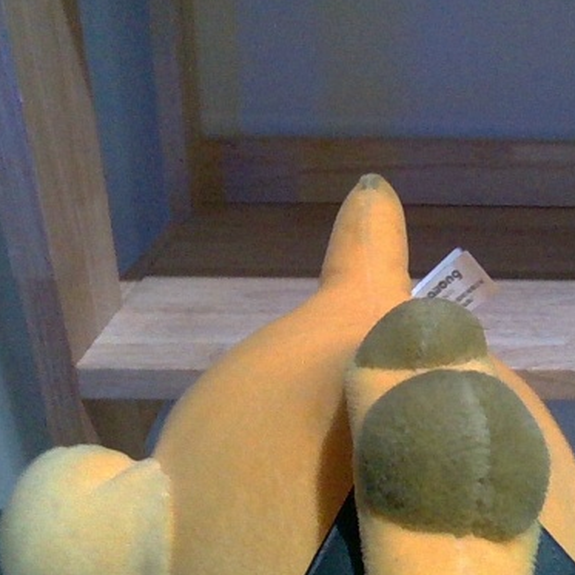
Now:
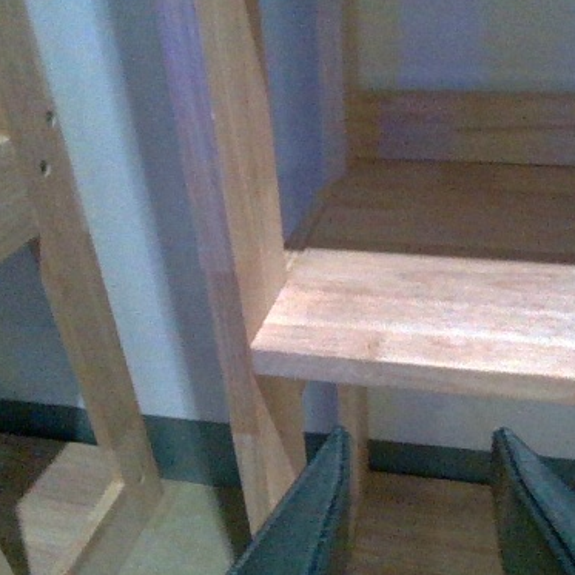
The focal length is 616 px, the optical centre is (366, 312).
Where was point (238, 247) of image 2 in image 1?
[57, 250]
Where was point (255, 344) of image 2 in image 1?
[81, 363]
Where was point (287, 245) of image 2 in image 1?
[124, 275]
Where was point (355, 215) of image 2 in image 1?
[198, 248]
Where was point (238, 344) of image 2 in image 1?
[61, 364]
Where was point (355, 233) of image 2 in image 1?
[198, 263]
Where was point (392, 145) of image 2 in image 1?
[237, 188]
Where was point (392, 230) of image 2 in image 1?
[237, 259]
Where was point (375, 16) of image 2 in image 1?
[213, 64]
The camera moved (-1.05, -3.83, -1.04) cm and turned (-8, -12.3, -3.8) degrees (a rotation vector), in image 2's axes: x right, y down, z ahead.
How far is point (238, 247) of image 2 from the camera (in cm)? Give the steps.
In image 1: (57, 250)
Lens distortion: small
With the camera's turn undone = (57, 250) rotated by (8, 12.3, 3.8) degrees = (210, 154)
Shift in y = 154 - 247 = -93 px
Pixels from centre = 154 - 312 = -158 px
Depth = (focal length * move down - pixels from centre * move ahead) / shift = (616 * (-3.83) - (-158) * (-1.04)) / (-93) = (-2359.28 - 164.32) / (-93) = -2523.6 / (-93) = 27.1 cm
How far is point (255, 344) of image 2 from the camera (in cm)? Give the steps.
In image 1: (81, 363)
Lens distortion: small
With the camera's turn undone = (81, 363) rotated by (8, 12.3, 3.8) degrees = (229, 263)
Shift in y = 263 - 344 = -81 px
Pixels from centre = 263 - 312 = -49 px
Depth = (focal length * move down - pixels from centre * move ahead) / shift = (616 * (-3.83) - (-49) * (-1.04)) / (-81) = (-2359.28 - 50.96) / (-81) = -2410.24 / (-81) = 29.8 cm
